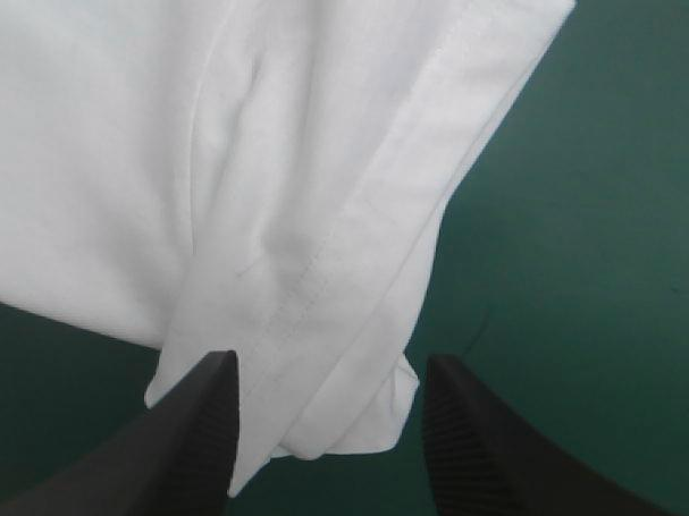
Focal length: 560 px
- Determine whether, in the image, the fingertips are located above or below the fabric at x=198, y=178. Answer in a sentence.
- The fingertips appear below the fabric at x=198, y=178 in the image.
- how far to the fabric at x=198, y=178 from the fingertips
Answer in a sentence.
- The straight-line distance between the gripper tips and the fabric at x=198, y=178 is 3.3in.
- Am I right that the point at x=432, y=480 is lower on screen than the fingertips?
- Yes.
